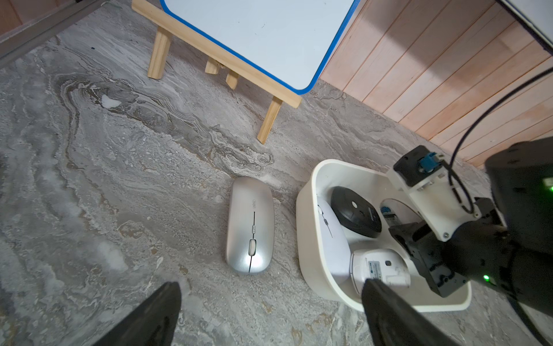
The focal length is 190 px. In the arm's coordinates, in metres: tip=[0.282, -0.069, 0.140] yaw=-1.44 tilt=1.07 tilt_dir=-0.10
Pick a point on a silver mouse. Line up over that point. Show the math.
Silver mouse: pixel (251, 224)
Where the gripper would land: (222, 297)
Error right in the image ≈ 0.019 m
Error up in the image ≈ 0.065 m
Image right, in the arm's axes = (cos(yaw), sin(yaw)) = (cos(-1.44), sin(-1.44)) = (0.130, -0.991)
Image up, in the arm's axes = (-sin(yaw), cos(yaw)) = (0.991, 0.130)
Move = error right × image right + error up × image up = 0.019 × (0.130, -0.991) + 0.065 × (0.991, 0.130) = (0.067, -0.010) m
New position = tip + move = (0.282, -0.069) + (0.067, -0.010) = (0.349, -0.079) m
Length of the move = √(0.067² + (-0.010)²) = 0.068 m
Lined up before the move (within 0.02 m)? 0.068 ≥ 0.02, so no
